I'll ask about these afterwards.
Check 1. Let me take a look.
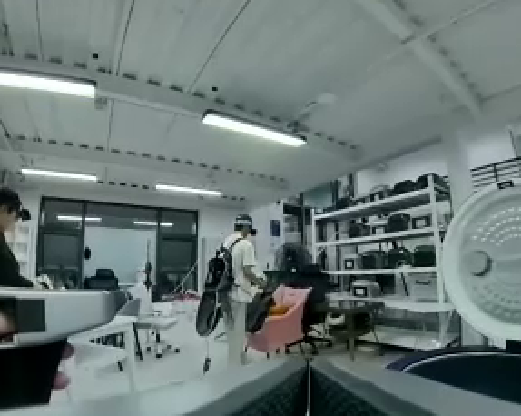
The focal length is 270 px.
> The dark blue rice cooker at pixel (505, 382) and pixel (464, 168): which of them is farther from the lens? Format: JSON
{"result": "pixel (464, 168)"}
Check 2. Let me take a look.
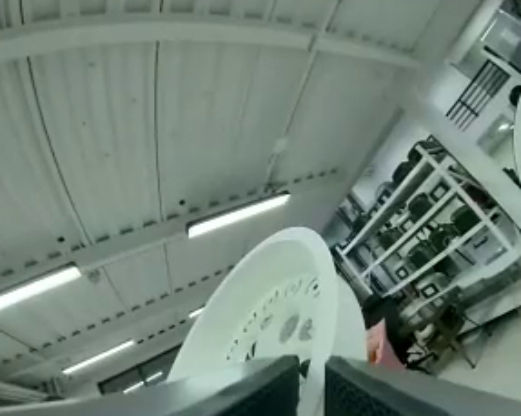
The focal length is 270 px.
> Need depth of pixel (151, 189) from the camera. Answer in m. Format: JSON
{"result_m": 2.40}
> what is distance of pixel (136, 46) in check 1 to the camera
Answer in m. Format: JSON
{"result_m": 2.09}
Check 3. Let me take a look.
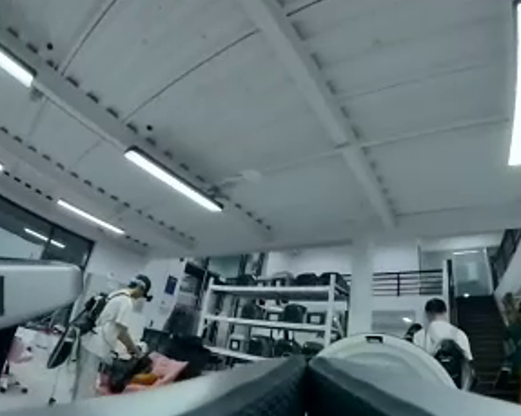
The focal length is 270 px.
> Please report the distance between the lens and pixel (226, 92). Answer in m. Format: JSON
{"result_m": 2.09}
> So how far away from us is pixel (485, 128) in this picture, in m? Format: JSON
{"result_m": 1.69}
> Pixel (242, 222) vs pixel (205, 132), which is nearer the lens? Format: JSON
{"result": "pixel (205, 132)"}
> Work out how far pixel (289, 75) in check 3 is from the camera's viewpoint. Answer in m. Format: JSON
{"result_m": 1.84}
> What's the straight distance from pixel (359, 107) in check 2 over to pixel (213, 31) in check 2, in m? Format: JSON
{"result_m": 2.14}
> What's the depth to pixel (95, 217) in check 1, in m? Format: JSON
{"result_m": 4.88}
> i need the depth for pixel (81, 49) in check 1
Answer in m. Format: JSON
{"result_m": 2.05}
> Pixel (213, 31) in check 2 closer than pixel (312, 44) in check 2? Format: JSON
{"result": true}
